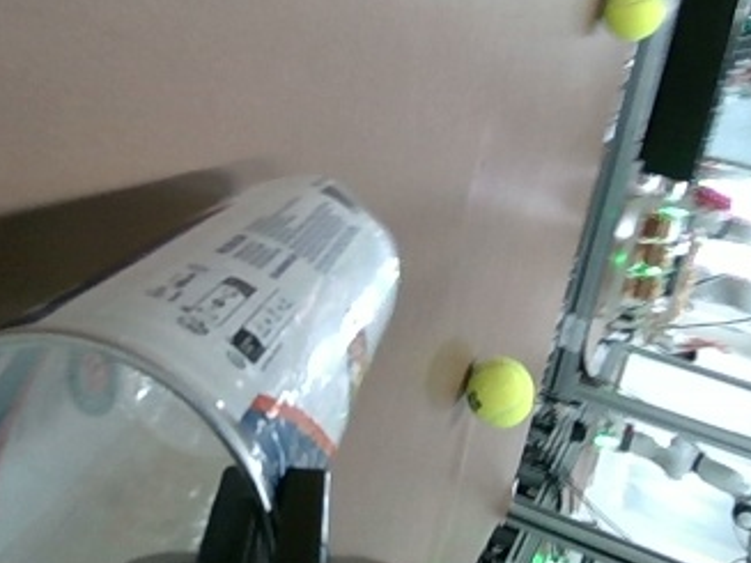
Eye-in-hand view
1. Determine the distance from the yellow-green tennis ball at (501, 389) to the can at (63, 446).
68.0 cm
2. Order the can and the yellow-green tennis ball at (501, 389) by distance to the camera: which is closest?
the can
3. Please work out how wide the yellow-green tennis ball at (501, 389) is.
6.5 cm
